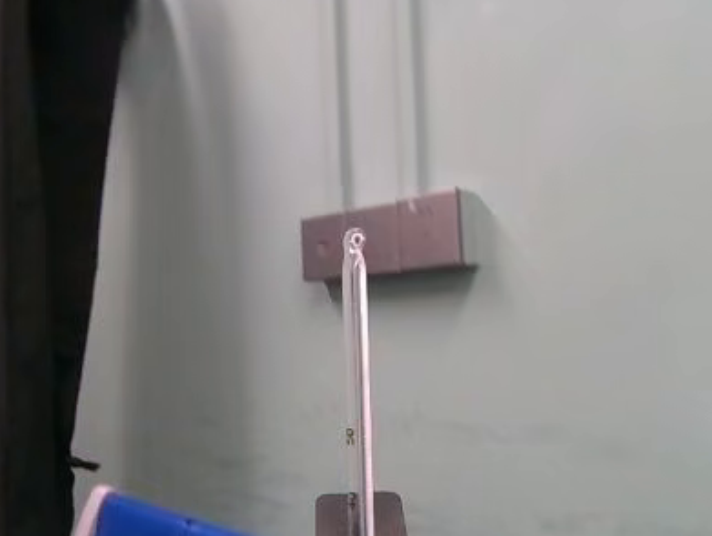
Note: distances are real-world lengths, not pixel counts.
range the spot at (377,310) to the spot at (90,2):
34.3 in
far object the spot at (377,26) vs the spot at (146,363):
the spot at (146,363)
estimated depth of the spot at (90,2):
52.5 in
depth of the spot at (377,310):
36.9 in
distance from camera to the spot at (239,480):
44.1 in
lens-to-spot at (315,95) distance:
40.8 in
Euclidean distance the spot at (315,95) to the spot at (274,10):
7.4 in
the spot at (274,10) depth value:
43.8 in
